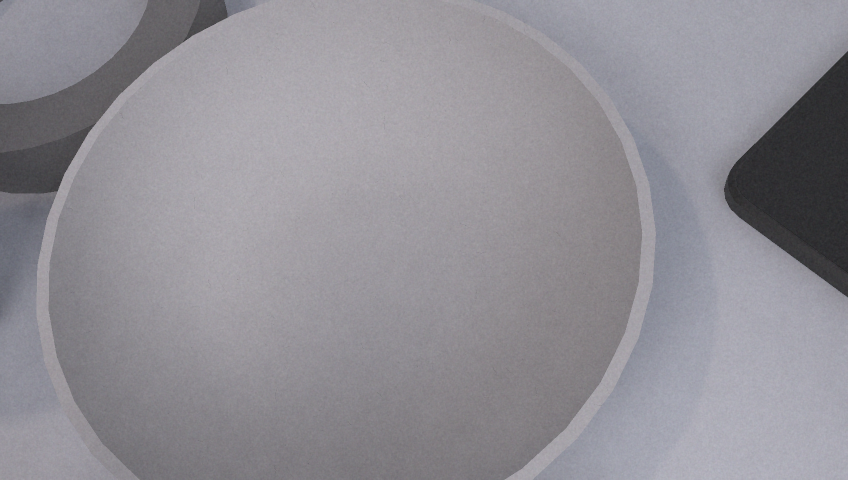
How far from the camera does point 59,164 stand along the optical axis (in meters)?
0.256

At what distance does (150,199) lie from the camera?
0.778 ft

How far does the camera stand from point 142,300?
0.229 meters

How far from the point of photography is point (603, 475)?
213 millimetres

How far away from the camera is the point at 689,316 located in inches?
8.99

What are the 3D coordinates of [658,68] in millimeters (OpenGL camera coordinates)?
(71, 52, -263)

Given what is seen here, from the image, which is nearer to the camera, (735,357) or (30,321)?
(735,357)

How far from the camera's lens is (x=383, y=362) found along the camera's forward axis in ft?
0.747

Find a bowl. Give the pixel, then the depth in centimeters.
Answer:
(347, 251), 24.3 centimeters

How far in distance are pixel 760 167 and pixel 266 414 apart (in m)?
0.147

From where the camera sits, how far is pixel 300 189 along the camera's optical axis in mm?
253

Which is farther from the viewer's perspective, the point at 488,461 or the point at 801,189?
the point at 801,189

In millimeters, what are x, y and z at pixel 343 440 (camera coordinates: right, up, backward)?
(-20, -50, -217)

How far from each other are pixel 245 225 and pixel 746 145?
145mm

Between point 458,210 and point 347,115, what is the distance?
4.3 cm

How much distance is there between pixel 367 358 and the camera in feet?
0.751

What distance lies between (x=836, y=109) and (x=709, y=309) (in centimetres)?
6.8

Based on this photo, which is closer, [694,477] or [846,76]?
[694,477]
